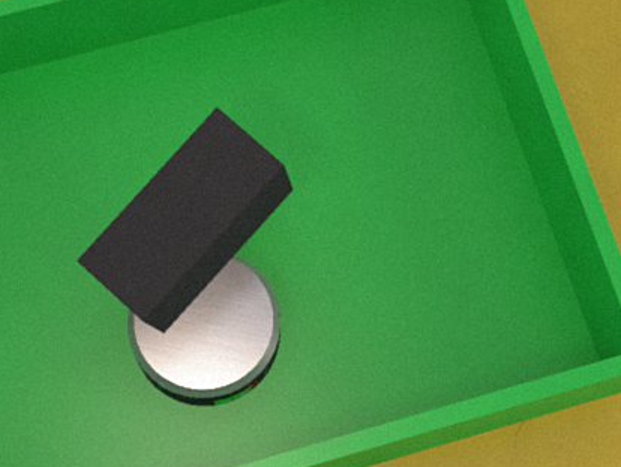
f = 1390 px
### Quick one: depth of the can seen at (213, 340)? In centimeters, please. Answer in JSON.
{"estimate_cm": 76.2}

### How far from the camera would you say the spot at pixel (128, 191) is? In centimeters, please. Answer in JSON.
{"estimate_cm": 82.4}

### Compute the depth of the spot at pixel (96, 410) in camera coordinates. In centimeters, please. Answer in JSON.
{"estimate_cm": 78.4}

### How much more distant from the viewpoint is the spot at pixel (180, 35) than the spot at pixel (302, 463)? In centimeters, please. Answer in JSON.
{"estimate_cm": 14.9}

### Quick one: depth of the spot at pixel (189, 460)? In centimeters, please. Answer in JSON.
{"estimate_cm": 77.7}

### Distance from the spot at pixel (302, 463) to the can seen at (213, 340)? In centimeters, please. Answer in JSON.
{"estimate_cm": 9.4}

